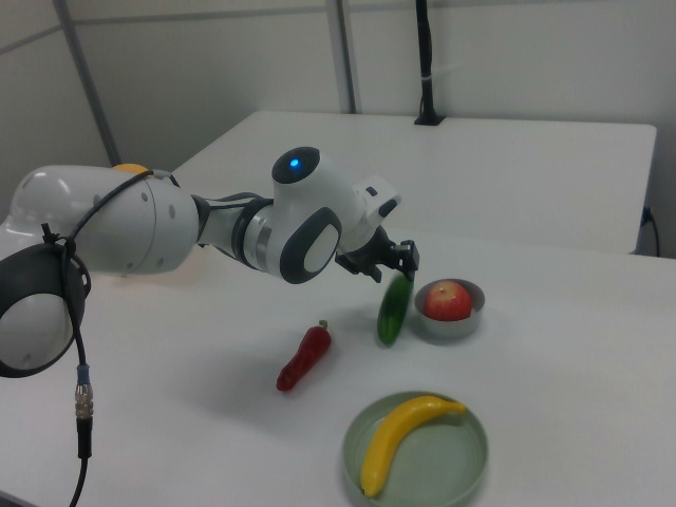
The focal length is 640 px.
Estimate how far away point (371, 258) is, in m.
0.992
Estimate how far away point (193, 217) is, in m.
0.690
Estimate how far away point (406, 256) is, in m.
1.012
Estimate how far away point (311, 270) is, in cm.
85.7
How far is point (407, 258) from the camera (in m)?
1.018
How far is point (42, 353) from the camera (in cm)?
53.6
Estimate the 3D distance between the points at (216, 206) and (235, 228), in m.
0.041
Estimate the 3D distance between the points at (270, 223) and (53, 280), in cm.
34.8
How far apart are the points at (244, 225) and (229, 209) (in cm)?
3.5
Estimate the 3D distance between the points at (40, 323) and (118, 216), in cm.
13.7
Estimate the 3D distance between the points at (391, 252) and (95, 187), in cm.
51.5
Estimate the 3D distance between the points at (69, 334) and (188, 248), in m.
0.170
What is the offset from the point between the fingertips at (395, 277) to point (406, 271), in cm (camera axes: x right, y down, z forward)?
1.3, -1.1, -5.5
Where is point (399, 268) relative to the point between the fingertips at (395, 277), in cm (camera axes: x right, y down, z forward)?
0.2, -1.6, -6.1
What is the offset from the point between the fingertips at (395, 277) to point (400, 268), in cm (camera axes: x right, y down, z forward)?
0.3, -1.6, -6.2
